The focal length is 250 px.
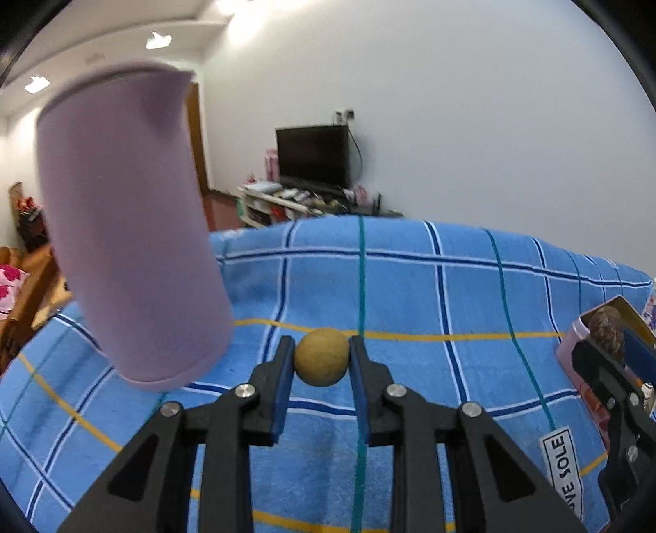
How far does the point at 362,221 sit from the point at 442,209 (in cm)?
124.2

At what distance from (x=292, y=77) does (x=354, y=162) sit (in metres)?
1.04

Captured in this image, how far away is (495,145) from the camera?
0.88m

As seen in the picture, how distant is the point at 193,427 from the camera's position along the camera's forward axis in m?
0.06

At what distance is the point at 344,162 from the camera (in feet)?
4.92

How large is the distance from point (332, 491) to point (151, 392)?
15.7cm

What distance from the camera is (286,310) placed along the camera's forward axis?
238 mm

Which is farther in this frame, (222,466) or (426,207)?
(426,207)

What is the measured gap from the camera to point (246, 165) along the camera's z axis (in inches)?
105.95

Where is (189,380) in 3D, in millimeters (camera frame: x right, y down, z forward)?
(-105, 79, 169)

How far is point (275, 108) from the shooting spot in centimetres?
194.2

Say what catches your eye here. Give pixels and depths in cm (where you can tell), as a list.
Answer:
- tall lilac kettle [127, 230]: 11.0 cm
- tin [568, 345]
- dark fruit [608, 328]
- small round yellow-brown fruit [322, 358]: 10.3 cm
- cloth [410, 287]: 22.8 cm

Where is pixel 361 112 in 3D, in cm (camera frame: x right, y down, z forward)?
(26.6, -111.2, 137.1)

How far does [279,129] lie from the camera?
178.7 cm

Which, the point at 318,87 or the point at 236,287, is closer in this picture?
the point at 236,287

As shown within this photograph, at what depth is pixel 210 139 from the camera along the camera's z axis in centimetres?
325.4

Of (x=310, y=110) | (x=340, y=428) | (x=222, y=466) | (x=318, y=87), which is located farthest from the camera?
(x=310, y=110)

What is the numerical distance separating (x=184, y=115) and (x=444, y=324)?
0.883ft
